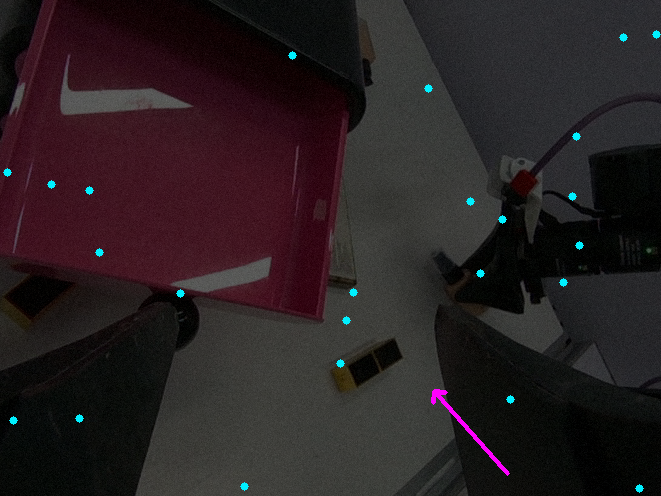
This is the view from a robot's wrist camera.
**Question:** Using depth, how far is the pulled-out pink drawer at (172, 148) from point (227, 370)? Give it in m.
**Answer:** 0.181

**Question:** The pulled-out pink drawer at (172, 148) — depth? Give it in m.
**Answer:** 0.265

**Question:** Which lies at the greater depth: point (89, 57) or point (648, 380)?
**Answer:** point (648, 380)

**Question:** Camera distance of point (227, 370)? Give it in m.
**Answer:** 0.365

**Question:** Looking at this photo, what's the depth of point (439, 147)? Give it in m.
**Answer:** 0.721

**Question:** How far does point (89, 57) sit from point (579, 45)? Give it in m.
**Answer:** 0.736

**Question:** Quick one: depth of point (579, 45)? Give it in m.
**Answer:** 0.735

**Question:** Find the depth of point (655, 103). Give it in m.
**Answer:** 0.688

